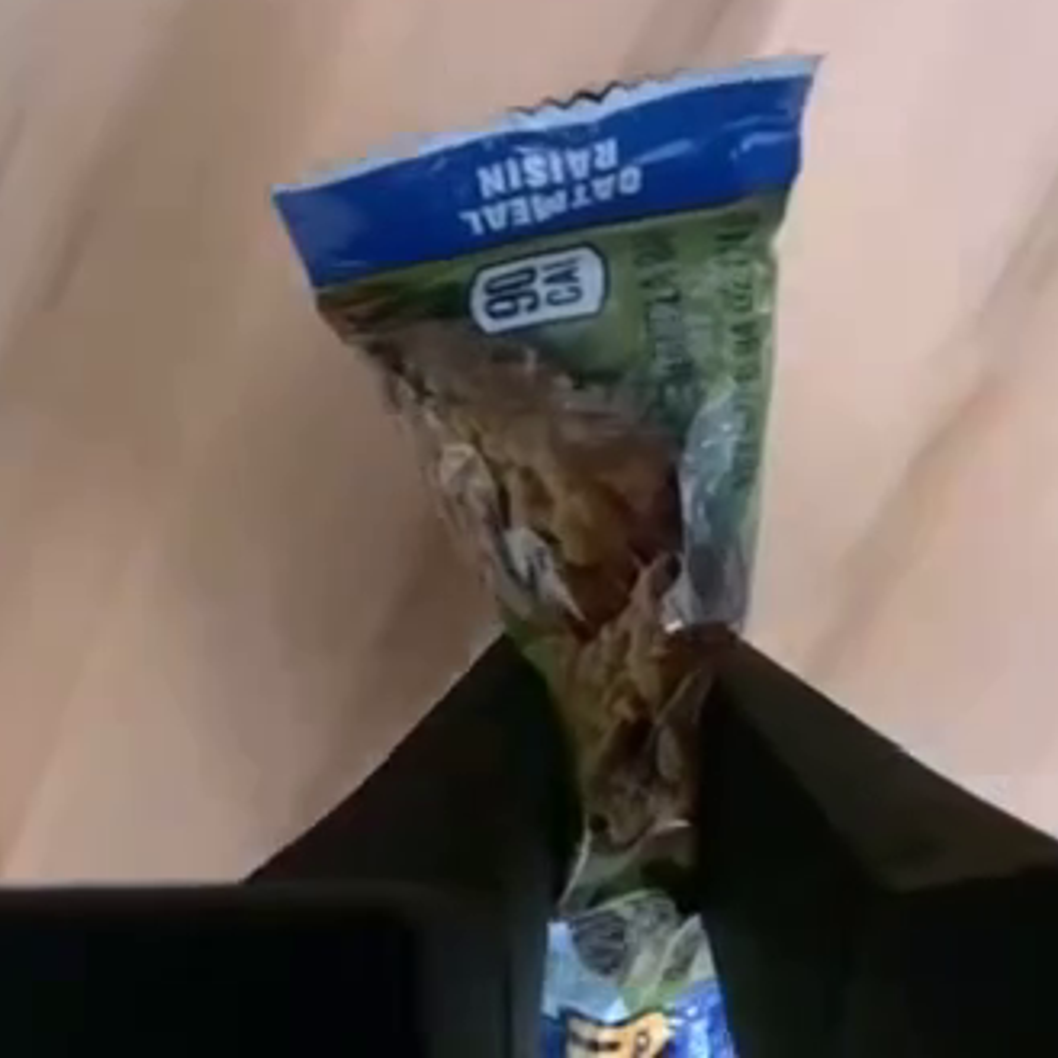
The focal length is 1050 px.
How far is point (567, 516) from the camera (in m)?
0.084
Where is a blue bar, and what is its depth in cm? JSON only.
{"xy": [683, 143], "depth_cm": 7.7}
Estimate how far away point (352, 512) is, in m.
0.123
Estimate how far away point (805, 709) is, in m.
0.081
